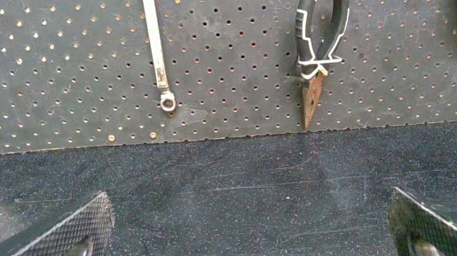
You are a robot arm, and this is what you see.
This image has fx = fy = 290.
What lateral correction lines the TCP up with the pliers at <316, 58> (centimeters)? 6.7 cm right
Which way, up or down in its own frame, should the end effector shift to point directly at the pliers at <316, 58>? Down
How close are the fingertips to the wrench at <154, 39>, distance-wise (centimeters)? About 26.0 cm
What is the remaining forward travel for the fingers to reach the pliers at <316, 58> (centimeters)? About 24.1 cm
